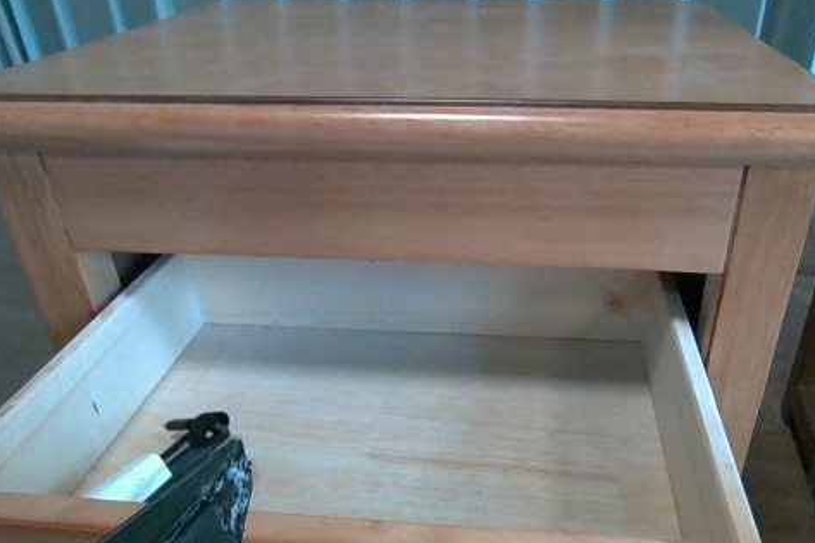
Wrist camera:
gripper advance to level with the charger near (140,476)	17.4 cm
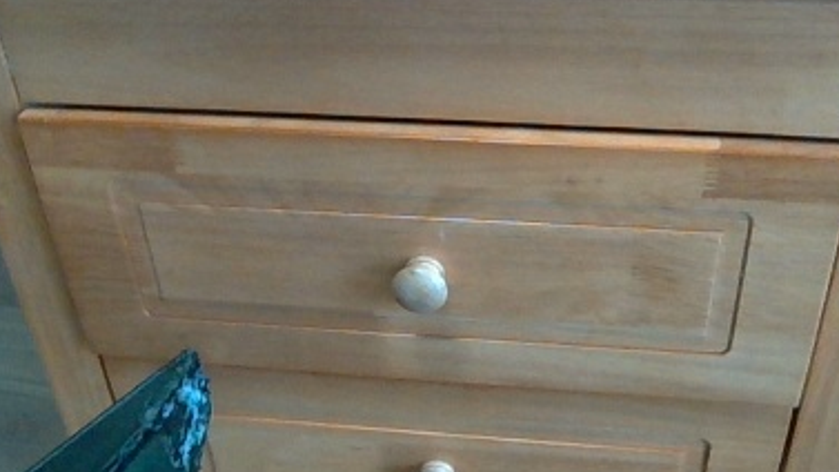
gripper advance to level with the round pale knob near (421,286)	24.8 cm
